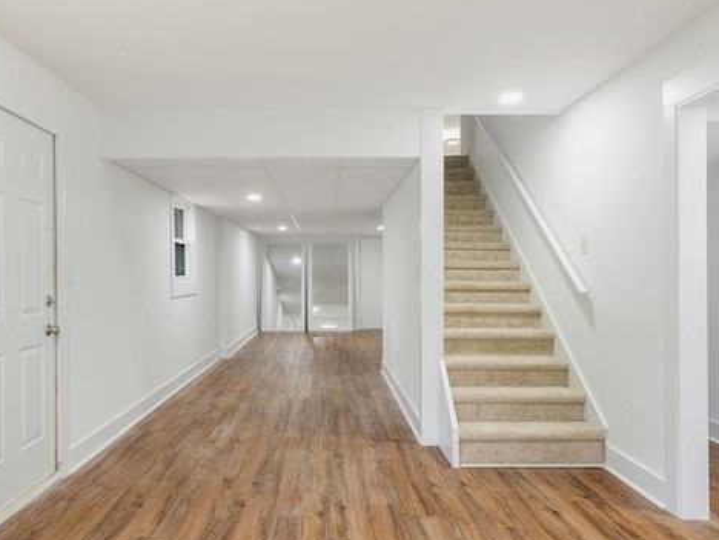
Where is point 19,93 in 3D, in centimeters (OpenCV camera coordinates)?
(-180, -93, 231)

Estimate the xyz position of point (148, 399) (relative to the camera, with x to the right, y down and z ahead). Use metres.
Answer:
(-1.90, 1.16, 3.92)

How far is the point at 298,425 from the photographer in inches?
146

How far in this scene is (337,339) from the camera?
8762 mm

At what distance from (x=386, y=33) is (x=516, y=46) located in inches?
28.4

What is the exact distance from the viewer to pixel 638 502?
8.40ft

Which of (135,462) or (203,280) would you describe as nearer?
(135,462)

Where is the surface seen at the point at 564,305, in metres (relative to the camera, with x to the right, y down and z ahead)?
(1.55, 0.28, 3.61)

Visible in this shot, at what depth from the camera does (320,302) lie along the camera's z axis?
10.4 meters

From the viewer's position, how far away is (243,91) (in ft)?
9.60

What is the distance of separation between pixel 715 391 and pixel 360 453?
8.99 feet

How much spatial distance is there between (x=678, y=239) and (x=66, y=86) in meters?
3.57

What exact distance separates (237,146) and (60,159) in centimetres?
113

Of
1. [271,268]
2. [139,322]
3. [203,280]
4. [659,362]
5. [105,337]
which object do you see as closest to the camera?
[659,362]

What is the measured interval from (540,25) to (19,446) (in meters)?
3.41

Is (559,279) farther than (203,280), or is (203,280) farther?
(203,280)

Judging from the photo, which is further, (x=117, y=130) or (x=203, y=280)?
(x=203, y=280)

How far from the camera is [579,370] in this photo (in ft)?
11.1

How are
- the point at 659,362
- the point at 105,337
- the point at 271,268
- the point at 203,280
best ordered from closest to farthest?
the point at 659,362 → the point at 105,337 → the point at 203,280 → the point at 271,268

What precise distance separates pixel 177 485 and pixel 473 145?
5299 millimetres

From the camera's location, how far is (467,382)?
11.5ft

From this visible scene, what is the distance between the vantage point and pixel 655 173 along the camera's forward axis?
2610 millimetres

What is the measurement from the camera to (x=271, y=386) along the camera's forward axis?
4997mm
